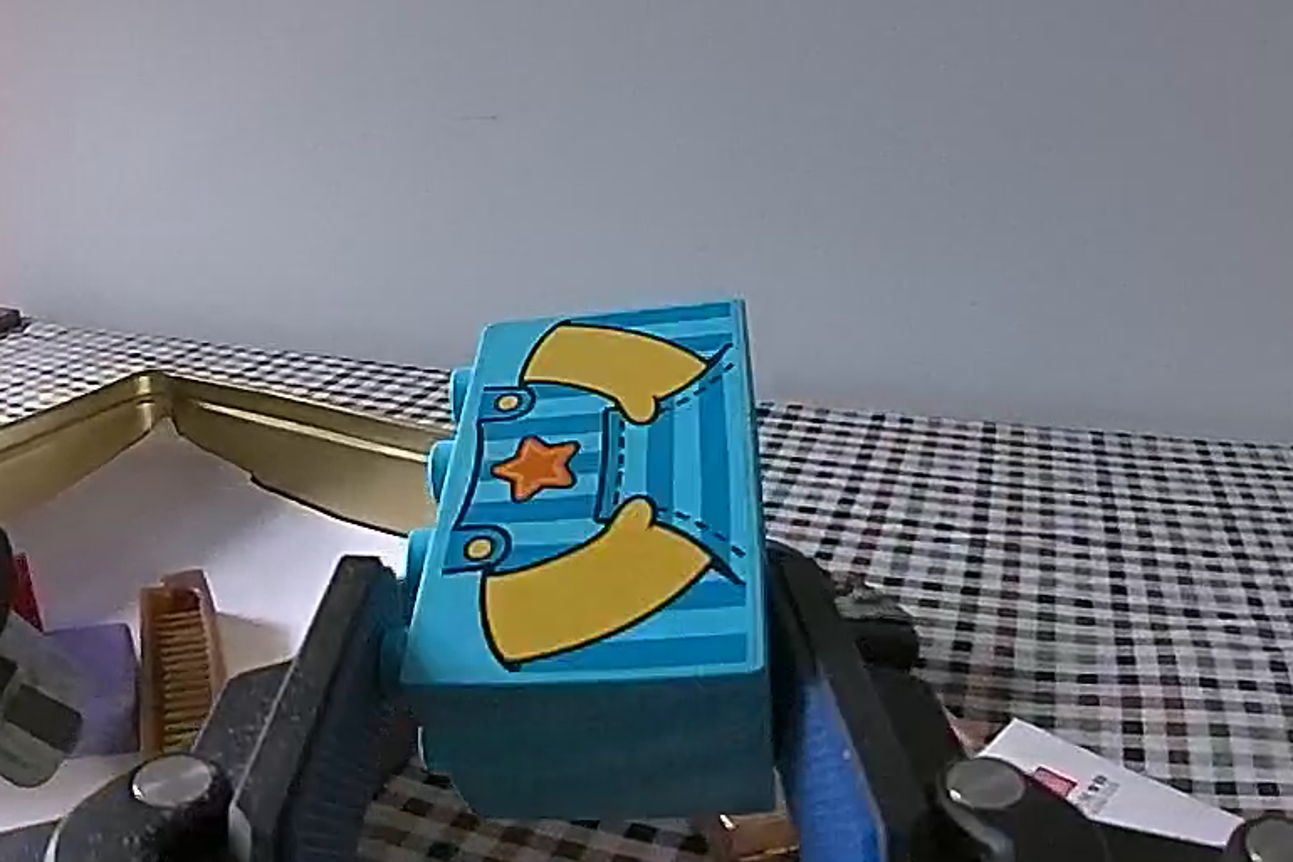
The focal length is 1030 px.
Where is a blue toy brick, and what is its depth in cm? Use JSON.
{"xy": [598, 607], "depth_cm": 10.2}
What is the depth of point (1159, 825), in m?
0.176
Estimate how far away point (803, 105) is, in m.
0.472
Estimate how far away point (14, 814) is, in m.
0.207
